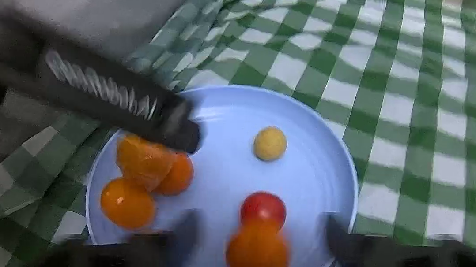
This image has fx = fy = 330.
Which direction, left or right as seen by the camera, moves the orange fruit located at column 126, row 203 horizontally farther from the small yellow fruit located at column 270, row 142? Left
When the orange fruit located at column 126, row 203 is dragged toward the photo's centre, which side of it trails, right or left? Left
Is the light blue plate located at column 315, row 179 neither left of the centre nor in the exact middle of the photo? Yes
